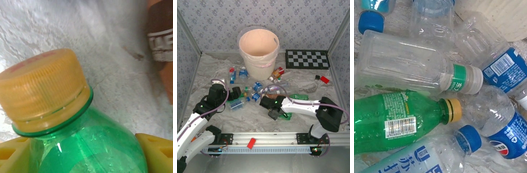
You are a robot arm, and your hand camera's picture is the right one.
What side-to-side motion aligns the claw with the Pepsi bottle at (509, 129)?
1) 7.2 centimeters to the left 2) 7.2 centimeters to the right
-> 2
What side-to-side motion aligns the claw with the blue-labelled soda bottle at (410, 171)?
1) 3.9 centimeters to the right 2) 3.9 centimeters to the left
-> 2
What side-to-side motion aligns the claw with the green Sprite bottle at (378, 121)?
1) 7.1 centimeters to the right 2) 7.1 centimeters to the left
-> 2
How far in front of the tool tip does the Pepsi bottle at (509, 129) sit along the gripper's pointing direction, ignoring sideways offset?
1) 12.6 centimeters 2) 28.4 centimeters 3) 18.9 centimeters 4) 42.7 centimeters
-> 1
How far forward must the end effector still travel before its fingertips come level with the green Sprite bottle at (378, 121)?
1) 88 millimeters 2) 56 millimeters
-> 1
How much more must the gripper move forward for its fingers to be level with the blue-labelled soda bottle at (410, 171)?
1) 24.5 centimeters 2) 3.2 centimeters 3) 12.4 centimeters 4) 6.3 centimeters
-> 4
